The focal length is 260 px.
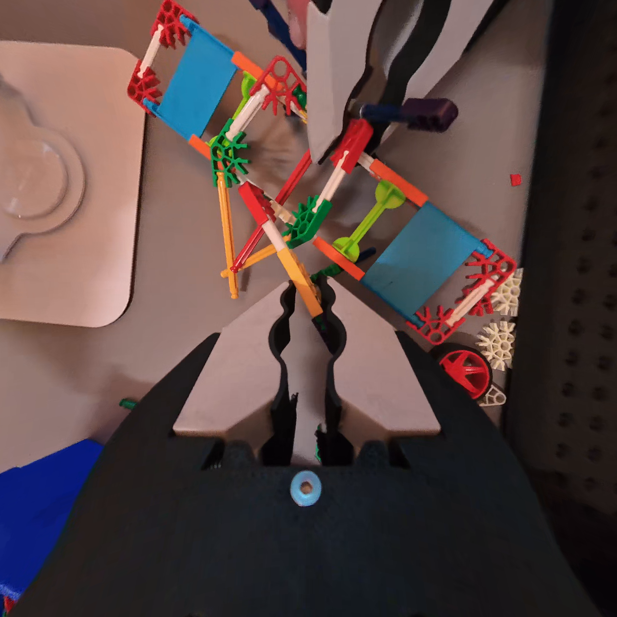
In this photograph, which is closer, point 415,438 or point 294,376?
point 415,438

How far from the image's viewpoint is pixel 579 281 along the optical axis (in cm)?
18.0

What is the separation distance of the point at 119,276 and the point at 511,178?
322mm

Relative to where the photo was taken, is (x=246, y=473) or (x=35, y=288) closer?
(x=246, y=473)

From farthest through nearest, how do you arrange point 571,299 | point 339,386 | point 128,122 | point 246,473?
point 128,122, point 571,299, point 339,386, point 246,473

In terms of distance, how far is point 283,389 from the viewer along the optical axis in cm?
7.4

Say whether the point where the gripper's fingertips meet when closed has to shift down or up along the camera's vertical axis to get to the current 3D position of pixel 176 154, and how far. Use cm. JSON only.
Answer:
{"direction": "up", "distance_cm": 11.1}

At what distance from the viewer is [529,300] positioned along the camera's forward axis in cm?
19.2

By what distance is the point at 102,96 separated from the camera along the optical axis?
211 mm

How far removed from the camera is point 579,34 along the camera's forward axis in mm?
184

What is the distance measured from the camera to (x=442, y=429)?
6.3cm

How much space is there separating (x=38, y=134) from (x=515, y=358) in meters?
0.413

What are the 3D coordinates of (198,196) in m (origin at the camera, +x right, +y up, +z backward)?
(-0.090, 0.092, -0.212)

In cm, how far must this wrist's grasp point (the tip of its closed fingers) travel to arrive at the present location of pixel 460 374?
13.9

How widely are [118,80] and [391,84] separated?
225 millimetres

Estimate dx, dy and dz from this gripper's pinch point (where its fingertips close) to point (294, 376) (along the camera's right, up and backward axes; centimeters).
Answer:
(-1.1, -7.1, -5.9)

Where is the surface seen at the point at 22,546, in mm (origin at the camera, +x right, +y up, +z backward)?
(-142, -119, -129)

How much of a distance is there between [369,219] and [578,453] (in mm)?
219

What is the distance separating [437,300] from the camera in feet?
0.677

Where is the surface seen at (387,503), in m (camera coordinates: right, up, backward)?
(0.014, -0.035, -0.047)

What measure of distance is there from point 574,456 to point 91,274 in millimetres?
389

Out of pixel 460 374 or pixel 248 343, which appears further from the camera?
pixel 460 374

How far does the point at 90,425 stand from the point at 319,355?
200 millimetres

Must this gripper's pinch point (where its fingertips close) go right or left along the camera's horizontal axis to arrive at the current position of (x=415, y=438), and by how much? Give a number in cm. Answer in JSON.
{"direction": "right", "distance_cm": 2.5}

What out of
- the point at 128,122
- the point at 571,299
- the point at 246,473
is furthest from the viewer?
the point at 128,122

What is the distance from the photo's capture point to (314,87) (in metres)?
0.114

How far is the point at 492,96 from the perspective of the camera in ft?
0.666
